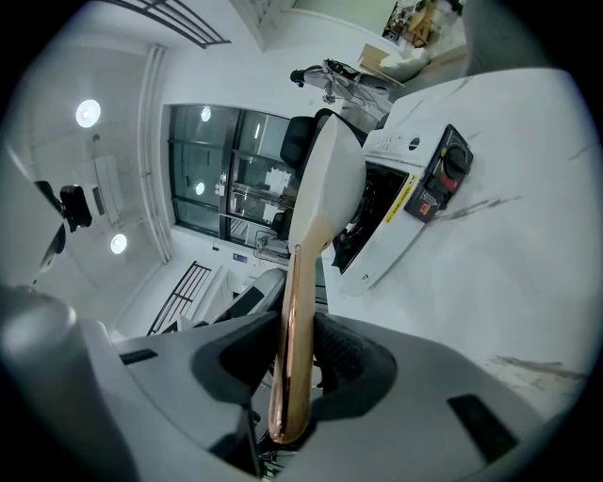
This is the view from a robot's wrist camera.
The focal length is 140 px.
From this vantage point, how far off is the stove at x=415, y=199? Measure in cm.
about 15.5 centimetres
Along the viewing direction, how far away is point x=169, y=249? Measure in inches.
about 154.7 inches
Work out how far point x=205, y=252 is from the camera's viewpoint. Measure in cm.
about 407.7 centimetres
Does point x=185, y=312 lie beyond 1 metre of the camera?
yes
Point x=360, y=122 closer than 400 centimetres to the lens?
yes
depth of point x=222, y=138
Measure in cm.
about 245.2 centimetres
